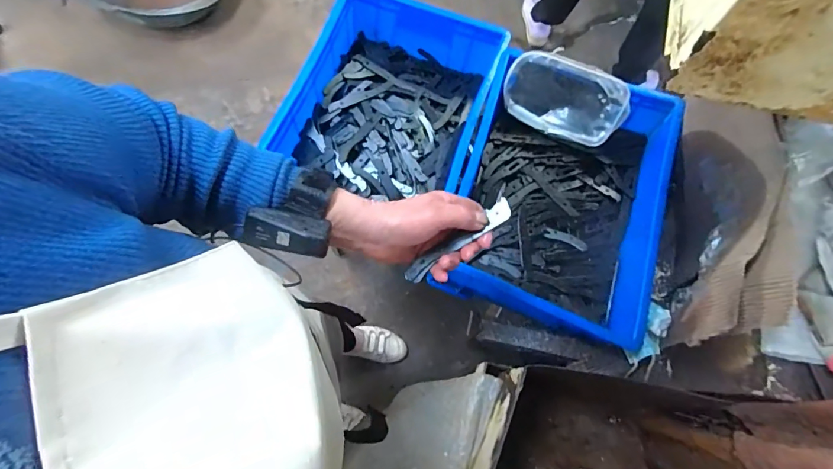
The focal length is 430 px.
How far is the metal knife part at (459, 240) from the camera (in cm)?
43.8
